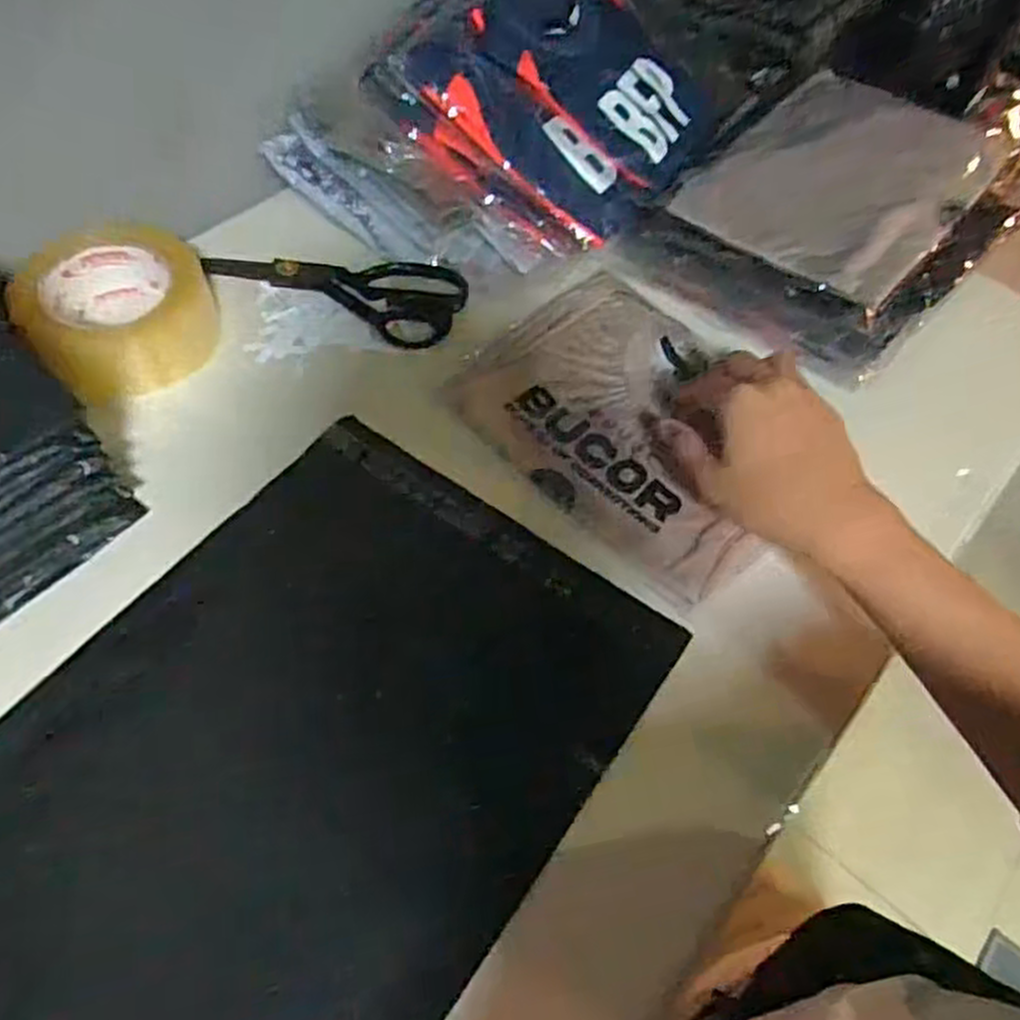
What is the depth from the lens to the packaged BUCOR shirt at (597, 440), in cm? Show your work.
Edges: (513, 325), (761, 554)
Physical size parallel to the image plane ≈ 24.0 cm
Size in pixels = √((761 − 513)² + (554 − 325)²) = 338 px
Focal length ≈ 780 px
Distance = focal length × physical size ÷ size in pixels = 780 × 24.0 ÷ 338 = 55.4 cm
